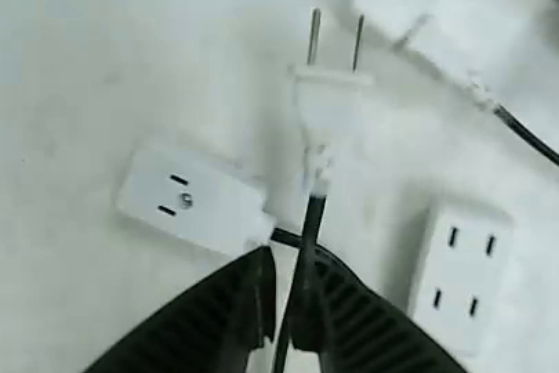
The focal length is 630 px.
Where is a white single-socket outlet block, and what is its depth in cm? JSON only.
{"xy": [188, 199], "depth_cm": 23.5}
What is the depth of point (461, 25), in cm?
21.5
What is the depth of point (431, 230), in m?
0.212
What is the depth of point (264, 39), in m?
0.239
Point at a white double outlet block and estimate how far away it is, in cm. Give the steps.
Pixel: (457, 278)
Opposite edges: (417, 267), (498, 288)
Span in the image = √((498 - 417)² + (288 - 267)²) = 84 px
Physical span ≈ 2.8 cm
Distance from the camera = focal length · physical span / span in the image = 630 · 2.8 / 84 = 21.0 cm
